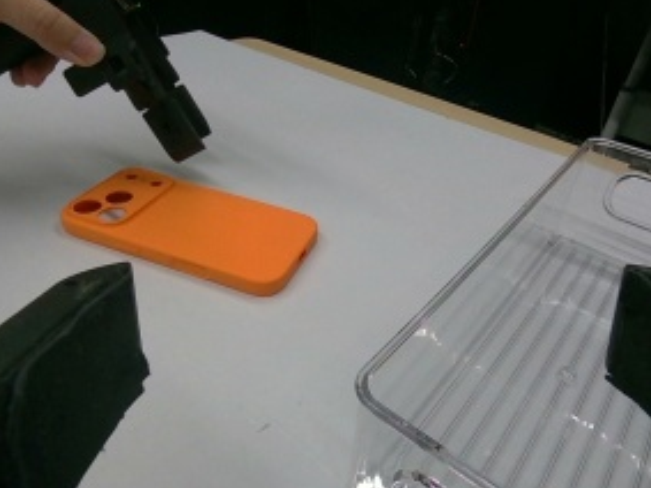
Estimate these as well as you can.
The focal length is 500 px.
Please compute the straight-line distance between the spot at pixel (x=481, y=61) and the spot at pixel (x=440, y=298). [inches] Format: JSON Answer: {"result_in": 78.8}
Give me the direct distance from the spot at pixel (x=569, y=277) to the spot at pixel (x=205, y=217). [inches] Format: JSON Answer: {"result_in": 9.1}
Is the spot at pixel (x=205, y=217) nearer to the camera than the spot at pixel (x=334, y=120), or the other way round? Format: JSON Answer: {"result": "spot at pixel (x=205, y=217)"}
How far away from the viewer does the spot at pixel (x=569, y=277) sit? [inches] Format: JSON Answer: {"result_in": 12.2}
